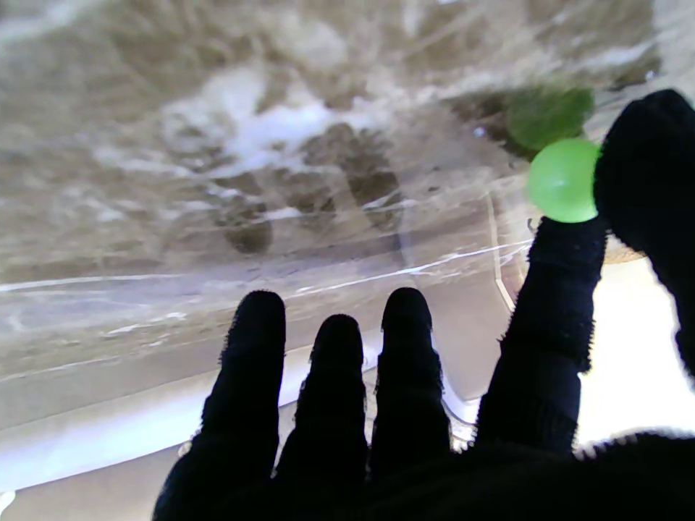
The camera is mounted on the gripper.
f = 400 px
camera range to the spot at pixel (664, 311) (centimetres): 41.3
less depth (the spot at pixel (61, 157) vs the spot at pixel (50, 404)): spot at pixel (61, 157)
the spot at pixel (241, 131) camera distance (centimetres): 6.8
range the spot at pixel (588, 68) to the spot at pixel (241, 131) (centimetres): 6.1
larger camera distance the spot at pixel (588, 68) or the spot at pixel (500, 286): spot at pixel (500, 286)
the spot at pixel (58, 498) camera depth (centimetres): 32.4
